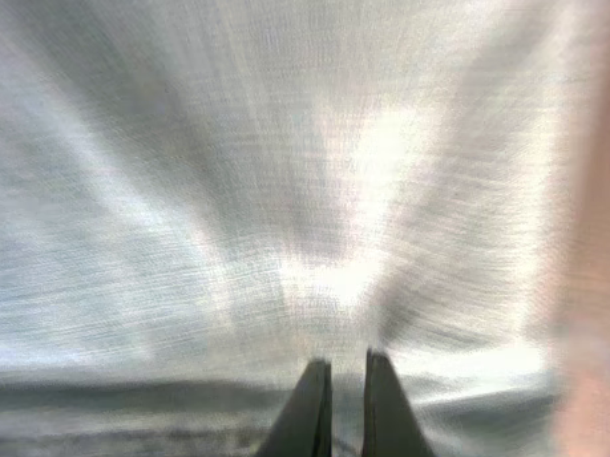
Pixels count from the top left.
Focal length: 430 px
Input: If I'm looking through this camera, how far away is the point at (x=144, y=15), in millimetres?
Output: 132 millimetres.
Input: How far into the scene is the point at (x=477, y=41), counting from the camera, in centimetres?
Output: 13.4 centimetres.
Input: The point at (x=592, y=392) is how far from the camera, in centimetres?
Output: 18.8 centimetres.
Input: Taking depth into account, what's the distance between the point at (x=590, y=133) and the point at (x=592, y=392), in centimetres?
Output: 12.0 centimetres.
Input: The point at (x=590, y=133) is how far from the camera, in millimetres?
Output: 147 millimetres.
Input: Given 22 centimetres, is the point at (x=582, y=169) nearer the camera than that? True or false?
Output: True.
